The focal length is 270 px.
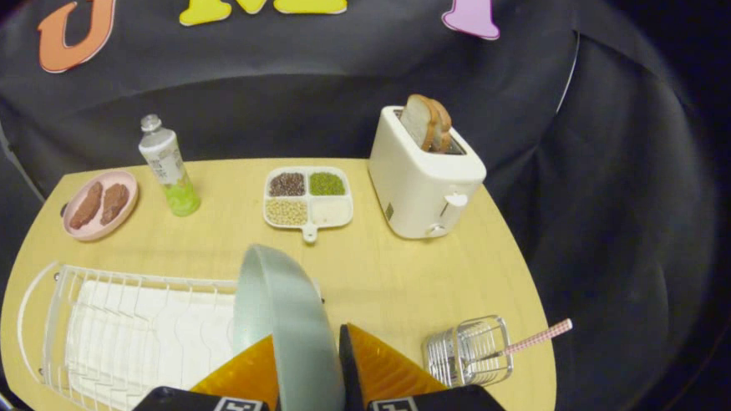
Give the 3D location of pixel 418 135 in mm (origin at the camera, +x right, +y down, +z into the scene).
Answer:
(91, -132, 428)

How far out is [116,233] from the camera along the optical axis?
356 mm

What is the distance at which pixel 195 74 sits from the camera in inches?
17.02

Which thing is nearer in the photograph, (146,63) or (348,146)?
(146,63)

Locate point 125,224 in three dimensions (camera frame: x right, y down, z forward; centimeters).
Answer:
(-47.2, 3.2, 37.6)

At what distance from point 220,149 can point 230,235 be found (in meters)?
0.323

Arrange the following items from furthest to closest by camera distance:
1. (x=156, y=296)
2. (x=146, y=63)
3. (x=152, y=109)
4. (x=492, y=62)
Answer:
(x=492, y=62), (x=152, y=109), (x=146, y=63), (x=156, y=296)

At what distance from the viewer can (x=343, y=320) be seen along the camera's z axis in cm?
35.2

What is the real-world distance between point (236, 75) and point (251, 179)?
27.4 centimetres

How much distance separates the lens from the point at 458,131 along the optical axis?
72.2cm

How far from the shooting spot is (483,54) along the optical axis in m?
0.530

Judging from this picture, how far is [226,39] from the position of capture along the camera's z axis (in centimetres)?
39.5

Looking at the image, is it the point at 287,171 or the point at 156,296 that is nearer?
the point at 156,296

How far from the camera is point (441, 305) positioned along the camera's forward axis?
0.398 metres

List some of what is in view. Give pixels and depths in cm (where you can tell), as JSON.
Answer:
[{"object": "pale grey-green plate", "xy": [289, 334], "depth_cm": 8.6}, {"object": "table", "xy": [380, 276], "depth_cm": 41.9}, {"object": "white wire dish rack", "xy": [113, 334]}, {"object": "small wire basket", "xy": [471, 352]}, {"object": "pink patterned handle", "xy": [537, 338]}]

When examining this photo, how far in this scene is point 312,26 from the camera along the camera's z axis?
0.425m

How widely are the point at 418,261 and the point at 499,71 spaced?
61.1cm

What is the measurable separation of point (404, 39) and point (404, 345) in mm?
669
